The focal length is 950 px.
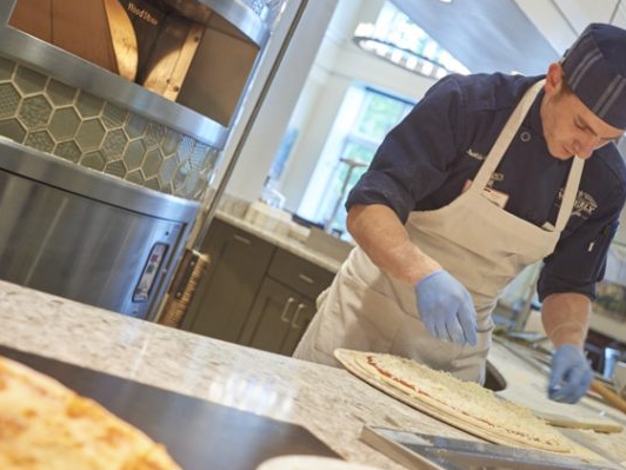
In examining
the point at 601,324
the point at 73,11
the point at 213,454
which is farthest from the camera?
the point at 601,324

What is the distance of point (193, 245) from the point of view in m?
4.80

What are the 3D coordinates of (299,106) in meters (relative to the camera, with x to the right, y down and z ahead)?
(-0.23, -2.18, 16.21)

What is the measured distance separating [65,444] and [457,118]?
1.79 metres

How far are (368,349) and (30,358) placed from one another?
1663 millimetres

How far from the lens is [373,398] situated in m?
1.71

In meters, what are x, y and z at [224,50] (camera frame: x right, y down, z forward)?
(-0.32, -0.66, 3.39)

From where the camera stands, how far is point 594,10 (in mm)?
7955

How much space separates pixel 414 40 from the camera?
1623 cm

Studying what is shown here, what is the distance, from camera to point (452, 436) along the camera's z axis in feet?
5.39

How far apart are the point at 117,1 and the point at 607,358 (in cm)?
446

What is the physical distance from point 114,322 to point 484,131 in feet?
4.32

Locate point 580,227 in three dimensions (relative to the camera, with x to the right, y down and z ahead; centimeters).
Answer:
(75, -2, 267)

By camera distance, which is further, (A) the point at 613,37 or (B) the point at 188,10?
(B) the point at 188,10

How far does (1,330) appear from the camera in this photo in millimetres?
1095

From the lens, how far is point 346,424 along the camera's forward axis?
139cm

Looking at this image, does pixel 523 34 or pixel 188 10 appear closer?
pixel 188 10

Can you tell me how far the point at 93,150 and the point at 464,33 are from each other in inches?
249

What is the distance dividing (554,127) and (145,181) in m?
1.34

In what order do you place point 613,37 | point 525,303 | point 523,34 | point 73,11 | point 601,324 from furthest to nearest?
point 601,324, point 523,34, point 525,303, point 73,11, point 613,37

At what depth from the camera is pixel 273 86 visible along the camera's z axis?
592cm

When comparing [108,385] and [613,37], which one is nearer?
[108,385]

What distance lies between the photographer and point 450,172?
245cm
